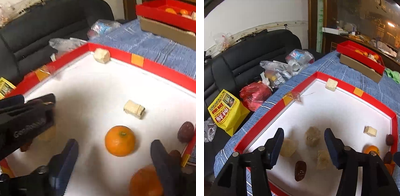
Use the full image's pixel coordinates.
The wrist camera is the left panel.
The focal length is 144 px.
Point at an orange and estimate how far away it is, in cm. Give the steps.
Pixel: (120, 140)
Edge pixels: (104, 141), (136, 141)
Size in the image = 136 − 104 = 32 px
True size ≈ 3.2 cm
Distance = focal length × true size ÷ size in the image = 144 × 3.2 ÷ 32 = 14.4 cm
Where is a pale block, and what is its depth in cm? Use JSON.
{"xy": [134, 109], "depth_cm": 16.9}
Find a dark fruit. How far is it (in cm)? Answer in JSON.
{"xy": [185, 131], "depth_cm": 15.0}
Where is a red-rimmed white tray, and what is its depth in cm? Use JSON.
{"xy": [167, 75], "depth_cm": 21.7}
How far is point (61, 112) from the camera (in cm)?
19.9
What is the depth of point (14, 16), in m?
0.77
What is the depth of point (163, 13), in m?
0.32
